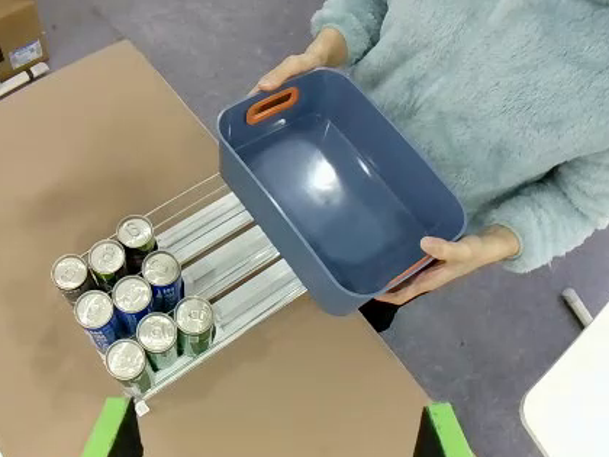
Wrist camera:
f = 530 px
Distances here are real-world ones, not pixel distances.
Distance, the point at (334, 183) to the point at (15, 145)? A rough figure will do.

About 608mm apart.

Which is at less depth: the point at (334, 183) or the point at (15, 145)?

the point at (334, 183)

Give me the depth of the point at (154, 73). A rough figure will do.

The camera is 1000mm from the point at (154, 73).

How far away from the viewer does the point at (403, 356) sit? A rough figure will do.

Roughly 1781mm.

How much deeper does the point at (469, 290) sit in the image than the point at (128, 184)? A rough figure will do.

Around 1068mm deeper.

Quick check: how far is the point at (403, 356) from the point at (237, 96)? A rough figure will do.

I get 1229mm.

Along the viewing direction, how far away is the point at (237, 96)? A rough figure will do.

I'd estimate 2129mm.

